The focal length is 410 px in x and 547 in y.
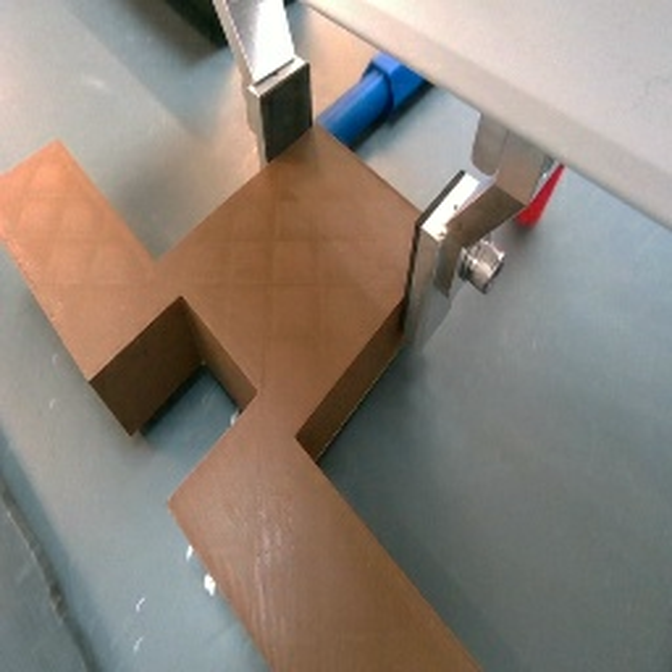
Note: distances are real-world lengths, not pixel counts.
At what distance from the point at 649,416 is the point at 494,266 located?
86mm

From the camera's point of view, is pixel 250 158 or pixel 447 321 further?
pixel 250 158

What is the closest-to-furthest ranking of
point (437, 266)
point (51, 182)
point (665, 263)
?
point (437, 266)
point (51, 182)
point (665, 263)

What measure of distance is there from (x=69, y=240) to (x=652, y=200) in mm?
154

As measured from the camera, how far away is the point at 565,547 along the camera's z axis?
0.424ft

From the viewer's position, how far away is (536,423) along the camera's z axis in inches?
5.73

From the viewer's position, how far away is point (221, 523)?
3.95 inches

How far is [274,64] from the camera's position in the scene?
5.64 inches

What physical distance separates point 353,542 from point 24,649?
86 millimetres

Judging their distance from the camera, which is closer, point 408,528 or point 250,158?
point 408,528

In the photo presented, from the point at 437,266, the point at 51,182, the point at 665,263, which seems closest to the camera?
the point at 437,266

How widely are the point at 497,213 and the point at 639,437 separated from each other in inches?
3.73

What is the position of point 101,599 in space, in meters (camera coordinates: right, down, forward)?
(-0.067, 0.059, 0.120)

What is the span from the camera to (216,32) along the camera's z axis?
0.766 ft

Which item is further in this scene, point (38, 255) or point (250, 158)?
point (250, 158)

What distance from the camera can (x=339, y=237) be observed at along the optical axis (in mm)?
139

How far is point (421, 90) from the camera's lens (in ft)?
0.718

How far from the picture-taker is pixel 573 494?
0.136 metres

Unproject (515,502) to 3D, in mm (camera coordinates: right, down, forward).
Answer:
(62, 41, 134)

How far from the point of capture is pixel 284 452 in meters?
0.108

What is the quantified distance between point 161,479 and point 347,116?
13.7 centimetres

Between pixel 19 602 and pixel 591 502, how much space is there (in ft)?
0.565

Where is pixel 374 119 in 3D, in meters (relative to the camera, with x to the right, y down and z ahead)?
(0.022, -0.079, 0.198)
